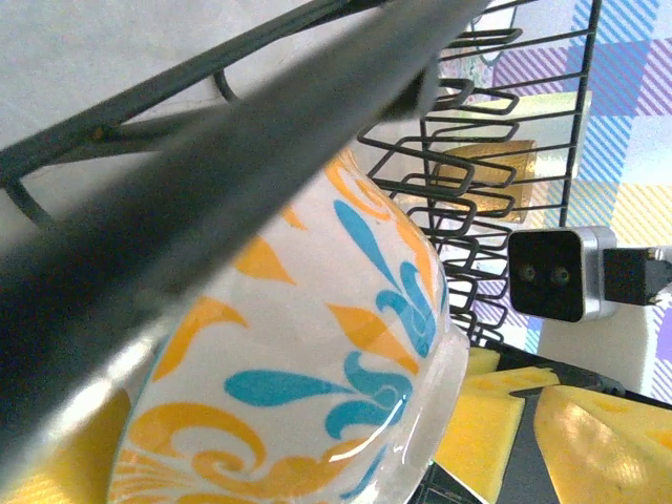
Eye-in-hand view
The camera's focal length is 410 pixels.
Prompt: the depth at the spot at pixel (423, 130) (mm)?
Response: I'd say 342 millimeters.

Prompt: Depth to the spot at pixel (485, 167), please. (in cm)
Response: The camera is 36.0 centimeters from the spot at pixel (485, 167).

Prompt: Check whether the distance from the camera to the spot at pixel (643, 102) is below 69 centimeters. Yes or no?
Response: Yes.

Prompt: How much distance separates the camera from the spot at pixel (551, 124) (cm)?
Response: That's 37.6 centimeters.

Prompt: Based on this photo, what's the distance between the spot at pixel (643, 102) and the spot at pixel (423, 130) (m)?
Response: Approximately 0.379 meters.

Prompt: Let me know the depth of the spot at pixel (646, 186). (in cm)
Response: Its depth is about 55.0 centimeters.

